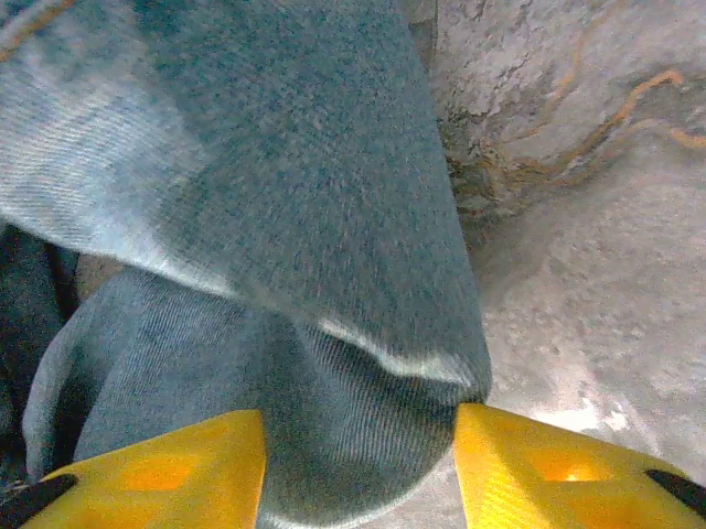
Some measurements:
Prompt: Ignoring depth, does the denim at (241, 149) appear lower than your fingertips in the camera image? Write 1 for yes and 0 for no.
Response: 0

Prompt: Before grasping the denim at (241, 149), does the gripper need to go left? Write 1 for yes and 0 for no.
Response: 1

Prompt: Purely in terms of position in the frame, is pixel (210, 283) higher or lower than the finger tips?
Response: higher

